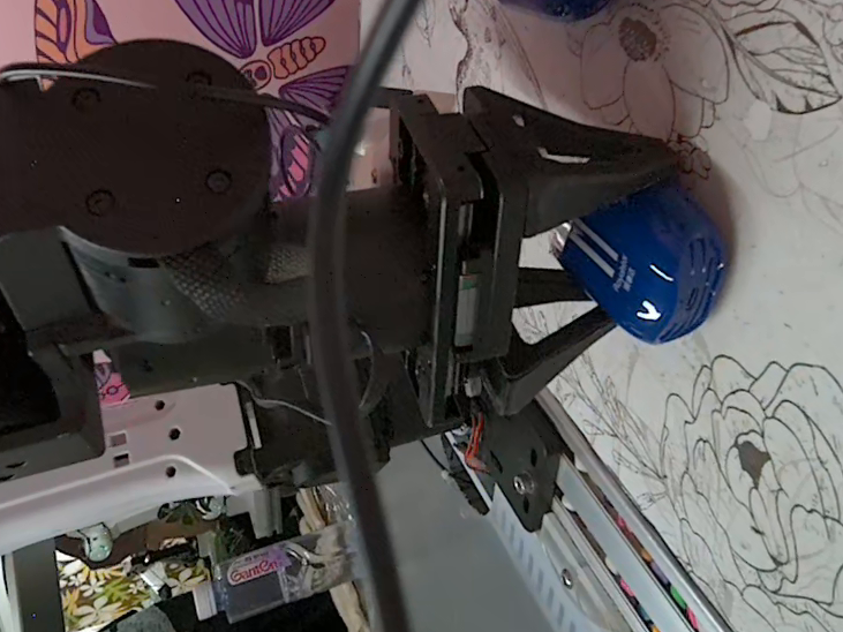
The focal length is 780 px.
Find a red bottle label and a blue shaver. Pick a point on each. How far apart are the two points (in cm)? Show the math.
Red bottle label: at (261, 564), depth ≈ 82.0 cm
Blue shaver: at (644, 277), depth ≈ 27.7 cm
Difference across the image ≈ 37.2 cm
Depth difference = 82.0 − 27.7 = 54.3 cm
Distance = √(difference across the image² + depth difference²) = √(37.2² + 54.3²) = 65.8 cm
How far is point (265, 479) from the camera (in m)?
0.422
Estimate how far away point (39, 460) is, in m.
0.235
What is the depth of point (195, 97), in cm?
18.9
